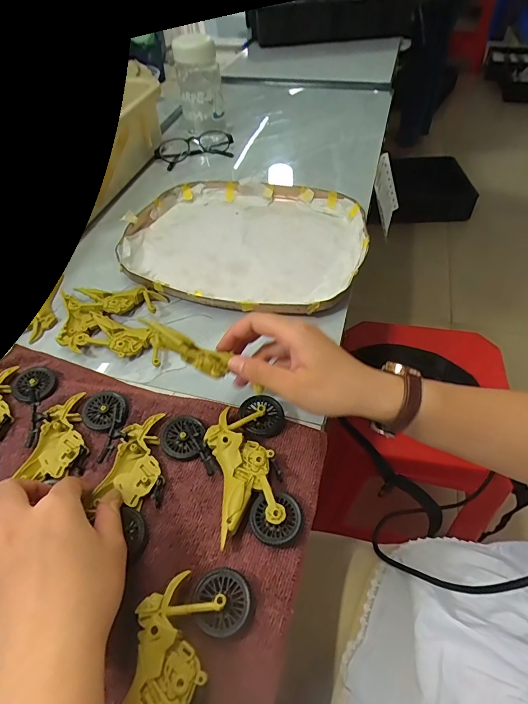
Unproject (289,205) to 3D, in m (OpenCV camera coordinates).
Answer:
(0.035, -0.202, 0.542)

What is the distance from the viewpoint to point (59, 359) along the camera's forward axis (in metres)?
0.393

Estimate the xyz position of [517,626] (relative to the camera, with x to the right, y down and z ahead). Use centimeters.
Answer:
(20.9, 22.6, 32.4)

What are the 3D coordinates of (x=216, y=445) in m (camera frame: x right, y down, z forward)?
(-0.038, 0.074, 0.308)

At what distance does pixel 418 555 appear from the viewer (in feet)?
1.393

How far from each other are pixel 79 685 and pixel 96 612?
0.029m

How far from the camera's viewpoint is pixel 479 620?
1.082ft

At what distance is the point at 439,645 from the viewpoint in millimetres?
341

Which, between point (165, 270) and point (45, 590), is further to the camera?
point (165, 270)

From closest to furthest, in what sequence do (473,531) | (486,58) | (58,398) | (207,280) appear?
(58,398)
(207,280)
(473,531)
(486,58)

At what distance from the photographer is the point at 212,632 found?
0.239 meters

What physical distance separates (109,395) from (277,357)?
0.499ft

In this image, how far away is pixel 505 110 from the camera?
2.216 meters

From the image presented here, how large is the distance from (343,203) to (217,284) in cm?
20.9

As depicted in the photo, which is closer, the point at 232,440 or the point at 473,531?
the point at 232,440

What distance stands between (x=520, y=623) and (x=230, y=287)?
41.0cm

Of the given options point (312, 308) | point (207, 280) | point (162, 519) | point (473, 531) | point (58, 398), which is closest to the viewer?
point (162, 519)

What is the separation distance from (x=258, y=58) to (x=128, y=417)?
39.56 inches

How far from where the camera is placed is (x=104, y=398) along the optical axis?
1.136 feet

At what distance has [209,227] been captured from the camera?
0.519m

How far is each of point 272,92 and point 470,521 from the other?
995mm

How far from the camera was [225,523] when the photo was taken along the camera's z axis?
277 mm

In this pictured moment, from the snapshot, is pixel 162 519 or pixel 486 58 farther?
pixel 486 58
